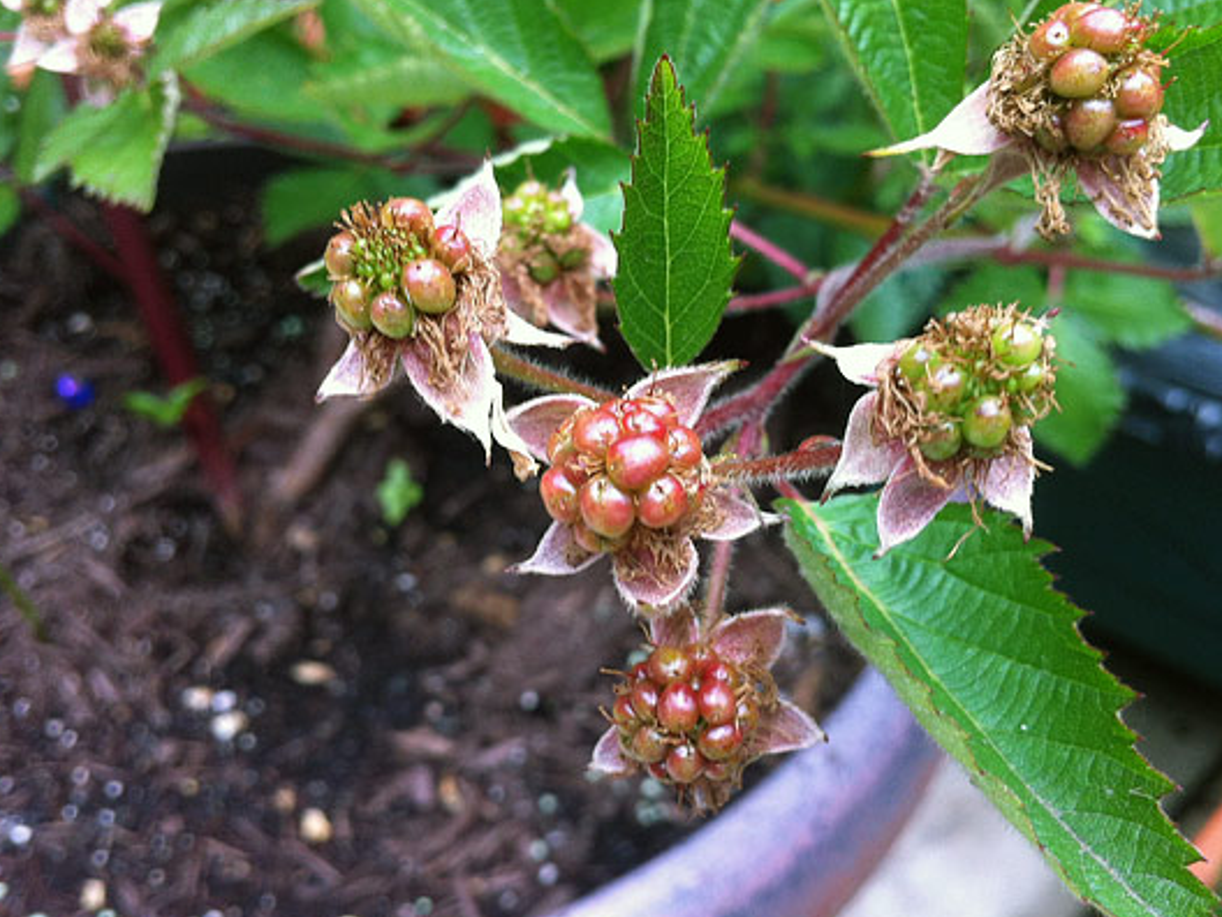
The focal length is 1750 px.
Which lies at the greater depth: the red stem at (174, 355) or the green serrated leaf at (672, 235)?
That's the red stem.

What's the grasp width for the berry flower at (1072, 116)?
I'd estimate 2.6 centimetres.

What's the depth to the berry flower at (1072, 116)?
Its depth is about 13.9 centimetres.

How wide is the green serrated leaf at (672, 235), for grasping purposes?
My estimate is 1.0 centimetres.

